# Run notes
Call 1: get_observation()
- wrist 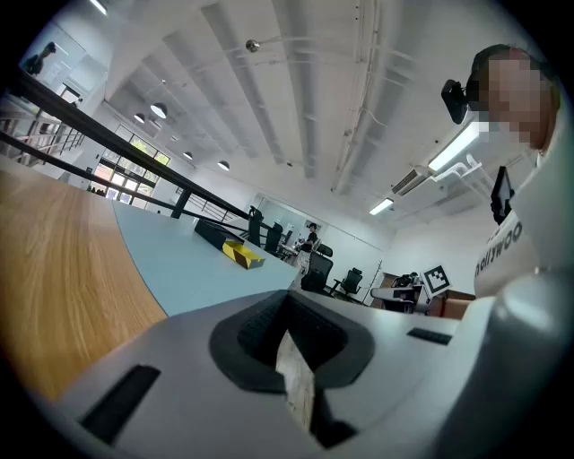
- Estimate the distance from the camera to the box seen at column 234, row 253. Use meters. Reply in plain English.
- The box seen at column 234, row 253 lies at roughly 0.65 meters from the camera.
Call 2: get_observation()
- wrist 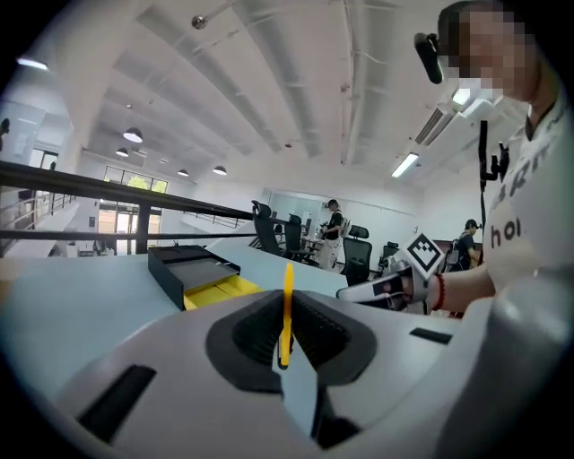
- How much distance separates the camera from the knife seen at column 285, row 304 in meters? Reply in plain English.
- From the lens, the knife seen at column 285, row 304 is about 0.10 meters away.
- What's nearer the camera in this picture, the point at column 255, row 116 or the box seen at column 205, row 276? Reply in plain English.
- In the depth comparison of the point at column 255, row 116 and the box seen at column 205, row 276, the closer one is the box seen at column 205, row 276.
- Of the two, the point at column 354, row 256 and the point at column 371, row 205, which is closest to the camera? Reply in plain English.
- Between the point at column 354, row 256 and the point at column 371, row 205, the lens is nearest to the point at column 354, row 256.
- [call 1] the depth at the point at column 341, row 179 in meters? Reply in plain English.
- The point at column 341, row 179 appears at a camera distance of 4.09 meters.
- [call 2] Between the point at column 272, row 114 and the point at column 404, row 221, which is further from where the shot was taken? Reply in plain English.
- Of the pair the point at column 404, row 221 and the point at column 272, row 114, the one farther out is the point at column 404, row 221.
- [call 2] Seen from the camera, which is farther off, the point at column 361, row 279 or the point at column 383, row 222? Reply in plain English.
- Ranking the point at column 361, row 279 and the point at column 383, row 222 by depth, the farther comes out as the point at column 383, row 222.
